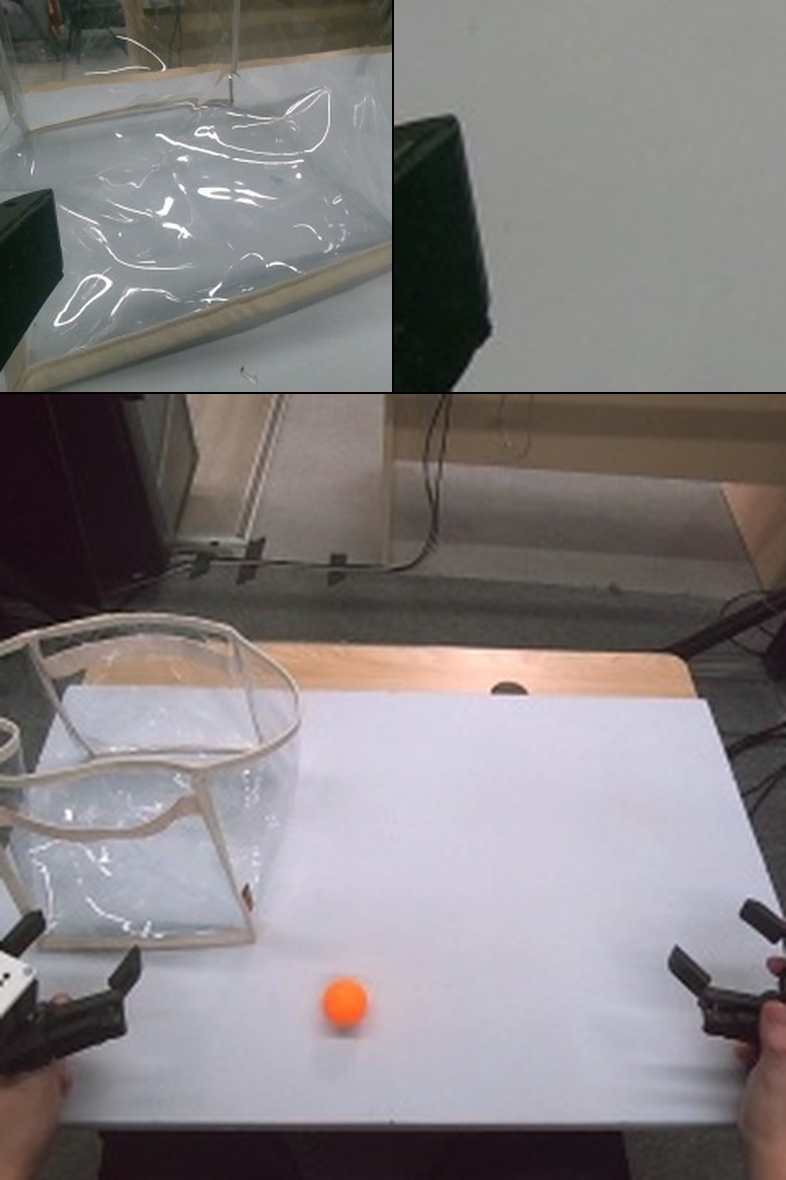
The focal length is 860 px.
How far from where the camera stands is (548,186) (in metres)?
0.27

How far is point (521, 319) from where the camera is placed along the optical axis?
219 millimetres

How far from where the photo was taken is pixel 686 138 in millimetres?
268

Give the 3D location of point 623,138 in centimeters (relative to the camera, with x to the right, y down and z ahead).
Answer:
(1.2, -1.8, 27.7)

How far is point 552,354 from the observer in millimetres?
206

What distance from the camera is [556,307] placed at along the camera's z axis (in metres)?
0.22

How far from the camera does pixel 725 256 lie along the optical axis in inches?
8.55

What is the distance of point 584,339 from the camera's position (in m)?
0.21

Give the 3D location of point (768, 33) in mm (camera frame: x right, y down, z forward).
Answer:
(67, -62, 318)

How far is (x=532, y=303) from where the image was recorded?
223mm

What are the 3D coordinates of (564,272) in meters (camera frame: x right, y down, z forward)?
(-0.005, 0.019, 0.230)

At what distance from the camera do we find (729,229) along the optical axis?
0.23 metres
